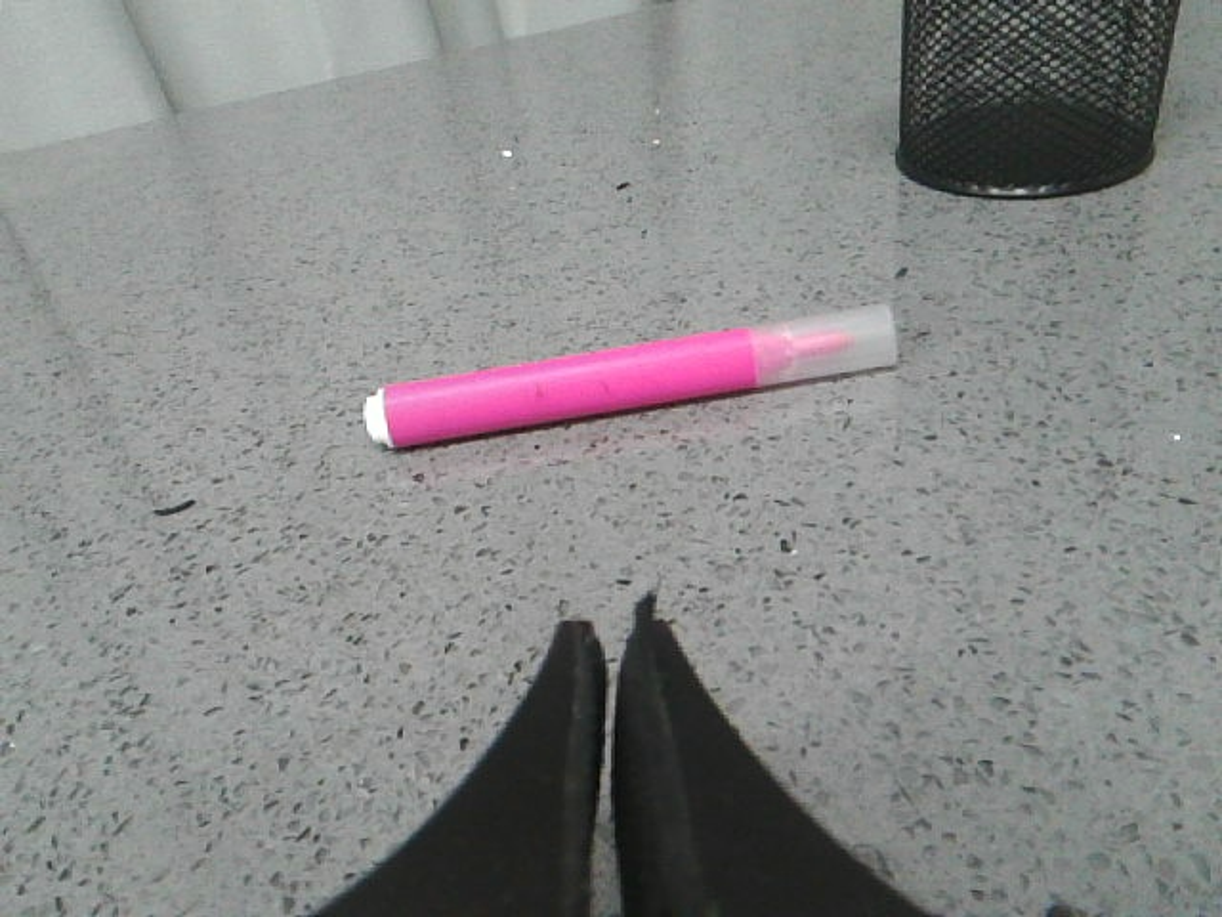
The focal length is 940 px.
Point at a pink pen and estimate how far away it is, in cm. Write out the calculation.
Pixel: (611, 383)
Opposite edges: (365, 422), (897, 335)
Span in the image = √((897 - 365)² + (422 - 335)²) = 539 px
True span ≈ 13.2 cm
Depth = focal length × true span / span in the image = 940 × 13.2 / 539 = 23.0 cm
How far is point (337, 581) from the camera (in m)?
0.201
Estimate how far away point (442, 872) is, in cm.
6.4
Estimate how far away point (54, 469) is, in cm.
25.5
